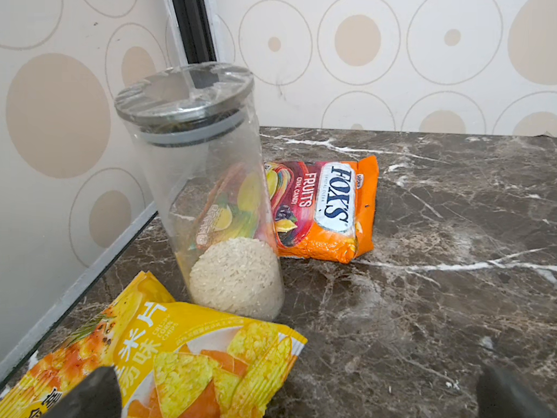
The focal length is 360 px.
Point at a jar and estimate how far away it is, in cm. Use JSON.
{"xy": [187, 114], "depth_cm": 15.8}
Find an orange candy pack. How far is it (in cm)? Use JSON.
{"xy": [320, 196], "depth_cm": 30.8}
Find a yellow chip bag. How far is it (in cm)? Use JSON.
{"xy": [201, 364], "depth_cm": 18.6}
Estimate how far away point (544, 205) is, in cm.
31.7
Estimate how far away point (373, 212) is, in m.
0.32
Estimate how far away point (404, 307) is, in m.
0.25
